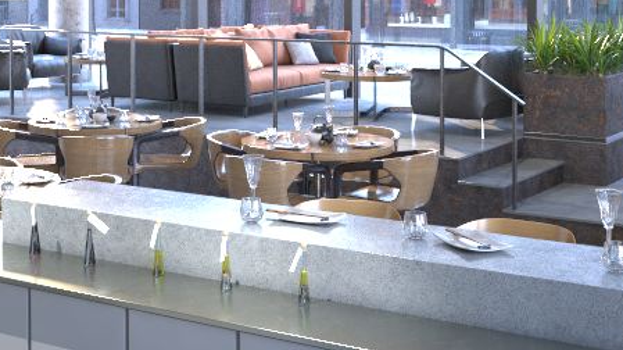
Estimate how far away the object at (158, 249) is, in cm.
443.2
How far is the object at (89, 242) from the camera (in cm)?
459.4
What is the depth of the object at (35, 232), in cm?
475.1
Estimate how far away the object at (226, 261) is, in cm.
422.9
